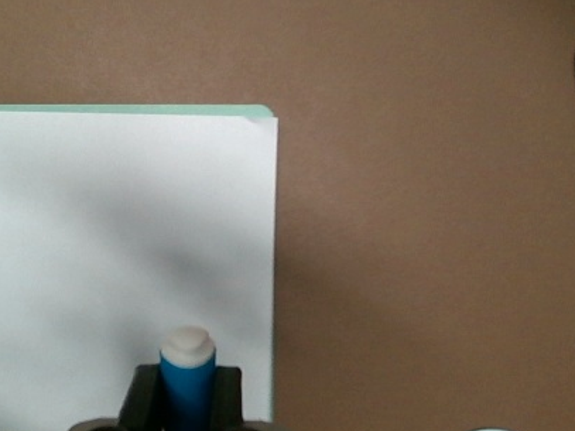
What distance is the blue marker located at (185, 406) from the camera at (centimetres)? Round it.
15 centimetres

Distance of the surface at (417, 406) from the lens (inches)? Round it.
14 inches

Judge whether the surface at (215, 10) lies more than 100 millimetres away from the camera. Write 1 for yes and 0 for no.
1

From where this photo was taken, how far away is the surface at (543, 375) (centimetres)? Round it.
36 centimetres

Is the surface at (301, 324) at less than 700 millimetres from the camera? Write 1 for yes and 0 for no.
1

